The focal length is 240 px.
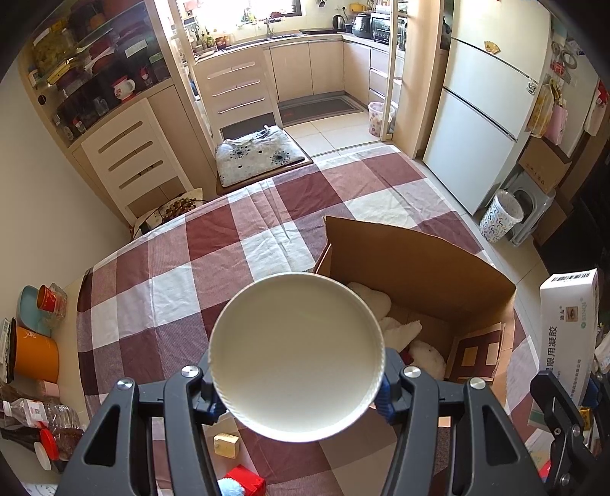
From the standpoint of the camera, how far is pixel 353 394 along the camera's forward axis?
0.06 m

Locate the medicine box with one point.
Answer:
[568,336]

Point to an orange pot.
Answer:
(34, 355)

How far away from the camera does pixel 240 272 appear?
38.9cm

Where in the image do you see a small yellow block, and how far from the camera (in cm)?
[227, 445], 24.0 cm

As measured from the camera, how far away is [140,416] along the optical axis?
54 millimetres

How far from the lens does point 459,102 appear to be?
0.87m

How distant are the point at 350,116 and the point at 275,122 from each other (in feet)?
3.67

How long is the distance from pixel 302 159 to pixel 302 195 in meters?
0.59

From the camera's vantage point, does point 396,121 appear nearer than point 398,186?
No

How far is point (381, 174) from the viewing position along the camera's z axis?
46.7 centimetres

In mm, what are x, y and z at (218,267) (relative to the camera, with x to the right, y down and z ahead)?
(-146, 7, 396)

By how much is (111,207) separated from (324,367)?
4.577 ft

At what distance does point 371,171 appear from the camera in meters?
0.47

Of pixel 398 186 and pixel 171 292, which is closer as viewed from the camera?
pixel 171 292

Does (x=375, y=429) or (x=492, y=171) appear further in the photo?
(x=492, y=171)

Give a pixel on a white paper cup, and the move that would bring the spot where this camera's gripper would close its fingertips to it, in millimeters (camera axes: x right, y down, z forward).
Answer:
(296, 355), offset (-1, -6, -62)

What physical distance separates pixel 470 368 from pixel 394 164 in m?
0.45

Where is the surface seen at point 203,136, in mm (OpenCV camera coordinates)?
(-455, -594, 910)

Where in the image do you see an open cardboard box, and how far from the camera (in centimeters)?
[419, 275], 25.7 centimeters

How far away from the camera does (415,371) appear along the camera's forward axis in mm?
74

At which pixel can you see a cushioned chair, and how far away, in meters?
[259, 157], 0.984 meters

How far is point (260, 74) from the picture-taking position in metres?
0.85
